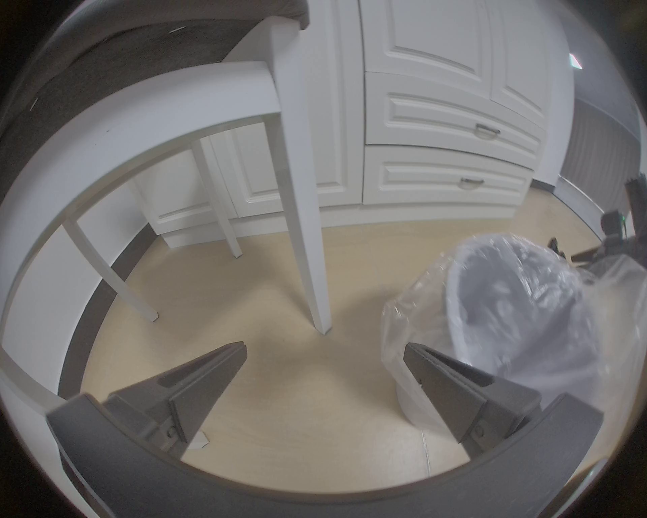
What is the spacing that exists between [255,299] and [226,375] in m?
0.359

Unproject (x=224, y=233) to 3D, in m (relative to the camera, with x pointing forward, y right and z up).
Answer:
(0.456, -0.283, 0.075)

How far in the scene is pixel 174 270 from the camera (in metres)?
0.508

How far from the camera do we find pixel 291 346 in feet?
1.054

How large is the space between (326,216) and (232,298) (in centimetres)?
37.5

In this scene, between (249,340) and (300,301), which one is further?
(300,301)

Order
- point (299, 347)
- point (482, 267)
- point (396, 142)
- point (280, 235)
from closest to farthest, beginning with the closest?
point (482, 267), point (299, 347), point (396, 142), point (280, 235)

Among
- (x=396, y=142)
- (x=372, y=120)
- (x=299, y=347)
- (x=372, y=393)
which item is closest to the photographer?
(x=372, y=393)

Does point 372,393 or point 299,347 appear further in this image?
point 299,347

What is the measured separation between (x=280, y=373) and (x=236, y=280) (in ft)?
0.928

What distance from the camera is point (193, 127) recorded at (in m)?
0.062

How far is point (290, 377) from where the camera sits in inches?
10.93

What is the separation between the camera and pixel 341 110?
0.337m

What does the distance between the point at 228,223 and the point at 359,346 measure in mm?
454

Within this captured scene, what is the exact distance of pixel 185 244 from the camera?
606 mm

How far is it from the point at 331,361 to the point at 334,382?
4.0cm

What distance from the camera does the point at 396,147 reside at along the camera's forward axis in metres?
0.400

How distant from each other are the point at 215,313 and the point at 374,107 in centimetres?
64.0

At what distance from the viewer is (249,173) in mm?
437

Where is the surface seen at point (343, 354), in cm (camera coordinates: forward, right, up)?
(30.2, 3.8, -17.8)

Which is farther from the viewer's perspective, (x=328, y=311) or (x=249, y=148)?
(x=249, y=148)

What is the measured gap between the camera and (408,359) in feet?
0.274

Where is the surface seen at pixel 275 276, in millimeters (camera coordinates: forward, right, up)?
(456, -126, -45)
